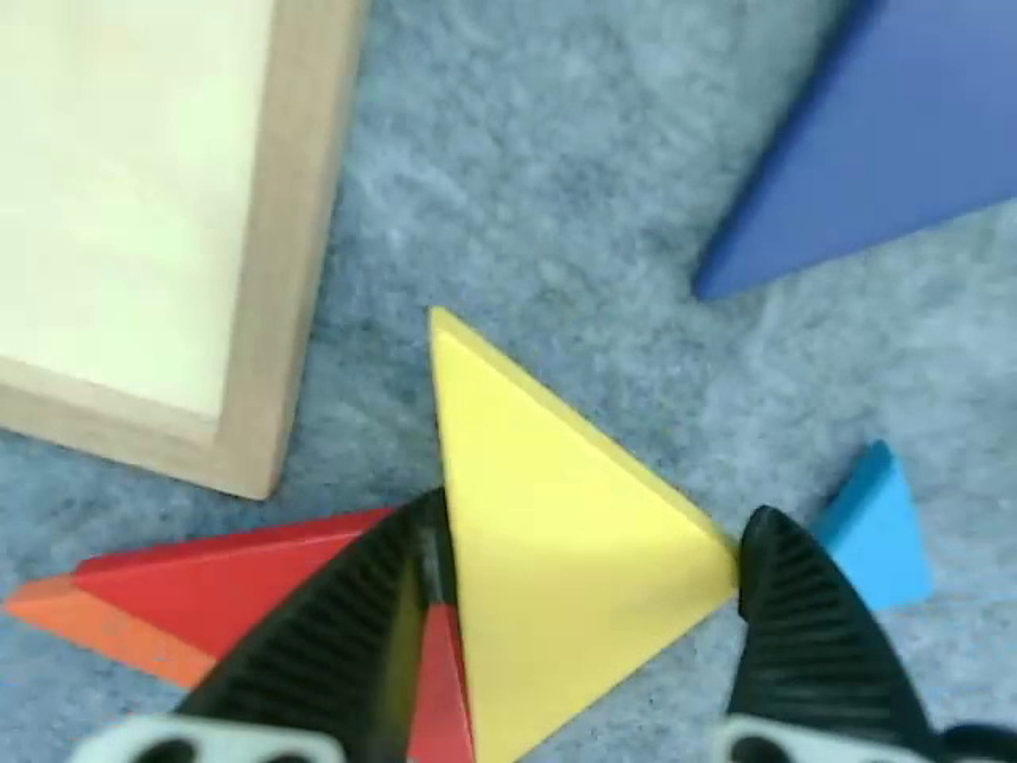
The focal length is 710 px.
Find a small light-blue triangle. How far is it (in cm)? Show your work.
Location: (873, 533)
Endpoints: (843, 480), (929, 593)
Size in pixels = √((929 − 843)² + (593 − 480)²) = 142 px
Physical size ≈ 2.7 cm
Distance = focal length × physical size / size in pixels = 710 × 2.7 / 142 = 13.5 cm
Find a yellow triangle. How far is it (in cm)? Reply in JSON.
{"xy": [549, 557], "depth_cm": 11.1}
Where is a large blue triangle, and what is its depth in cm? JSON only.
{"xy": [890, 143], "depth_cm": 9.5}
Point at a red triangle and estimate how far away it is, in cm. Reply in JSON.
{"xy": [240, 580], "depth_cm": 13.4}
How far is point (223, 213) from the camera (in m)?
0.111
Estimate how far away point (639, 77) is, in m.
0.101
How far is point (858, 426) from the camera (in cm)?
12.7
